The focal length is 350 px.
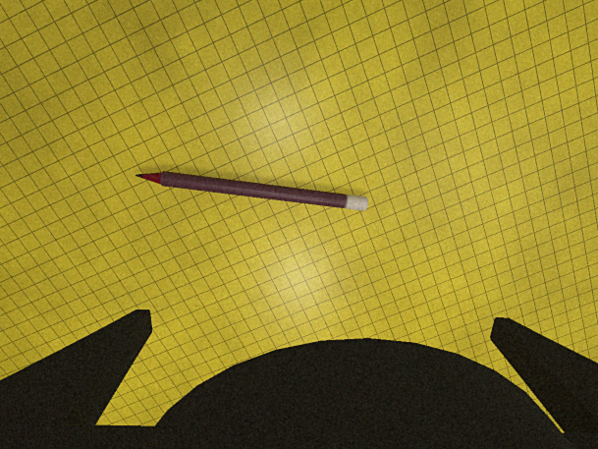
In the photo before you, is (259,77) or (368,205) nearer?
(259,77)

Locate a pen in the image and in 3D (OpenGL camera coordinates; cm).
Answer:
(257, 190), at (-2.3, 2.0, -19.8)

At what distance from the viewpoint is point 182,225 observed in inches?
8.32

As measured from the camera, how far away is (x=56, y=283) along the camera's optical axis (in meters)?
0.220

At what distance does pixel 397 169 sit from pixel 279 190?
7.1cm

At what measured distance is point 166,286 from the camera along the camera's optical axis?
22.4 cm

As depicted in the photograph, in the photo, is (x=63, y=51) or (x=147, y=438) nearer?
(x=147, y=438)

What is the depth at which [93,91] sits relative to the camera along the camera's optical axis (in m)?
0.186

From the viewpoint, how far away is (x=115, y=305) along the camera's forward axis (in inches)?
8.92

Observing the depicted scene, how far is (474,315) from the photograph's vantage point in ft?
0.789

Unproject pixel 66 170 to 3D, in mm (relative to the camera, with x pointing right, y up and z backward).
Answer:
(-132, 31, -198)

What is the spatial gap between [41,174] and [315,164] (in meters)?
0.156

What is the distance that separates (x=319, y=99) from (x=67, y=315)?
210 millimetres

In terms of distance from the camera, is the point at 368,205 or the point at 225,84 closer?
the point at 225,84

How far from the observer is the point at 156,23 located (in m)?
0.177

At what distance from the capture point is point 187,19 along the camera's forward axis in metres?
0.177

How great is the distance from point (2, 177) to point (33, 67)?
0.213ft

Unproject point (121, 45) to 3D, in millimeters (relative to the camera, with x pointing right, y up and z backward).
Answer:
(-91, 92, -179)
